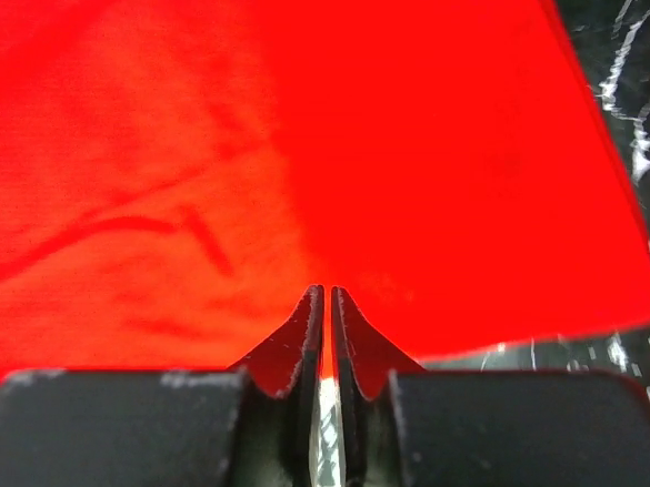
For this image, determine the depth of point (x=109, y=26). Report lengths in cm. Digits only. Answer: 18.3
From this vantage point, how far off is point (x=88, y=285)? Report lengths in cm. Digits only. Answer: 23.7
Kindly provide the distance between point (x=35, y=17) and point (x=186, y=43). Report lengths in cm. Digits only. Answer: 7.6
